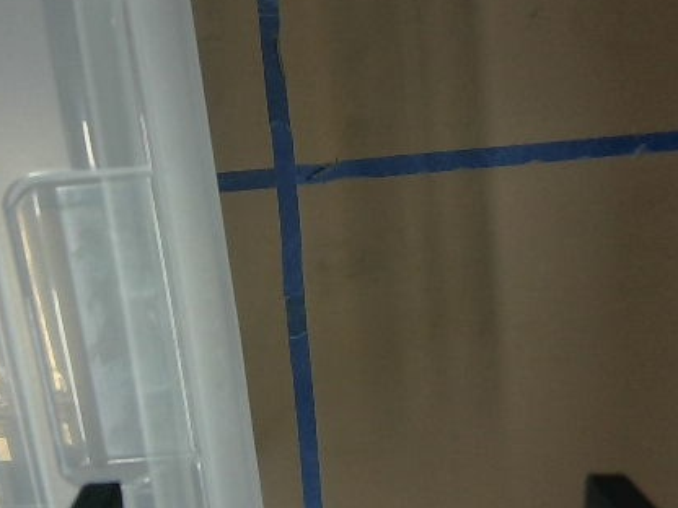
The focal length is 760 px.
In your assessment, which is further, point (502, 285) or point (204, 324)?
point (502, 285)

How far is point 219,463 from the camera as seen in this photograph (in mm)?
217

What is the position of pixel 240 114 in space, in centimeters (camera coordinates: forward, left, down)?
(35.9, 4.7, -6.7)

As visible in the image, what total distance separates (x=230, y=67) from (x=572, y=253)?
0.20m

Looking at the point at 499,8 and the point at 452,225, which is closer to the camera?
the point at 499,8

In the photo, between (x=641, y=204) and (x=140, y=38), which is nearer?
(x=140, y=38)

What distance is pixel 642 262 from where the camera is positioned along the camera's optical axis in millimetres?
399

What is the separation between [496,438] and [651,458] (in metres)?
0.09

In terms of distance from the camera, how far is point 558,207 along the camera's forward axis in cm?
38.7

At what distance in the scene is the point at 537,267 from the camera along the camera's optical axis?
1.296 feet

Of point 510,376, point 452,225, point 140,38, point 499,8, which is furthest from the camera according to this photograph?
point 510,376

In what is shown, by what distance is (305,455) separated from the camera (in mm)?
414

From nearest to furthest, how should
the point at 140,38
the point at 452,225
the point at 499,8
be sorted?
the point at 140,38, the point at 499,8, the point at 452,225

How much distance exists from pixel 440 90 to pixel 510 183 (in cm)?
5.9

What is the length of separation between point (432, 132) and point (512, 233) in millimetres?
67

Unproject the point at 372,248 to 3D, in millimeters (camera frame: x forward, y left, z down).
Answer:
(384, -17, -3)

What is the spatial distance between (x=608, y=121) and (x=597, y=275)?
0.261 feet

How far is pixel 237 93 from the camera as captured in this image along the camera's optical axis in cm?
35.6

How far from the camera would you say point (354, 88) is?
1.183 feet

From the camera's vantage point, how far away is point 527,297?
0.40m

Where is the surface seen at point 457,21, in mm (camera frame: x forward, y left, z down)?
(356, -55, -109)

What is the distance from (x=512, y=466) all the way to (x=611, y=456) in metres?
0.06

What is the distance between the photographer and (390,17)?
0.35 m
